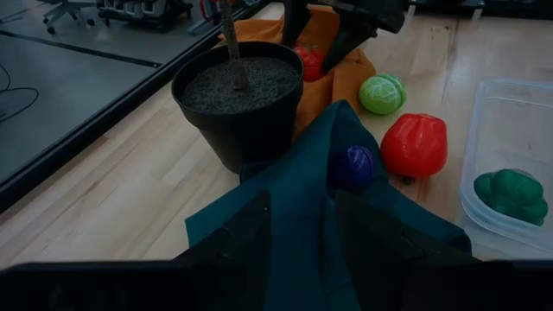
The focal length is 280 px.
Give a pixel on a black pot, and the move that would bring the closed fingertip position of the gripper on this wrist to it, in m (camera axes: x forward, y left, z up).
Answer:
[243,96], offset (0.143, 0.042, 0.075)

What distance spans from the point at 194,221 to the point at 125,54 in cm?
295.4

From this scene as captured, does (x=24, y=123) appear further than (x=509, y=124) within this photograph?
Yes

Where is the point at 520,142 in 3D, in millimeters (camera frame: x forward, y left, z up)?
(291, -254, 16)

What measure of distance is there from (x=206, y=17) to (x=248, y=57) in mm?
3082

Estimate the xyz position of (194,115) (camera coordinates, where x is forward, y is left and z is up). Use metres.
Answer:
(0.223, 0.067, 0.035)

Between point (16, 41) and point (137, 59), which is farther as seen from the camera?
point (16, 41)

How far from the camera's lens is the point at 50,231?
0.903 feet

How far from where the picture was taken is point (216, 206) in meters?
0.25

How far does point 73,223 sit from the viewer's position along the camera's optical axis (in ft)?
0.92

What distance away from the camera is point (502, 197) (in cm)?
20.1

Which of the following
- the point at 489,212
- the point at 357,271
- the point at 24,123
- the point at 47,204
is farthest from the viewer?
the point at 24,123

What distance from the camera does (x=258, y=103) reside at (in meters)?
0.24

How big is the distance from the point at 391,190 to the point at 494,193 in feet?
0.23

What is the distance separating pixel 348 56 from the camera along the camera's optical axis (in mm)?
400

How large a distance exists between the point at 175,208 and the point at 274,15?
18.87 inches

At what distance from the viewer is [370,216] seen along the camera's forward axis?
0.269 ft

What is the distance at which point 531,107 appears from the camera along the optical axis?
32.6cm
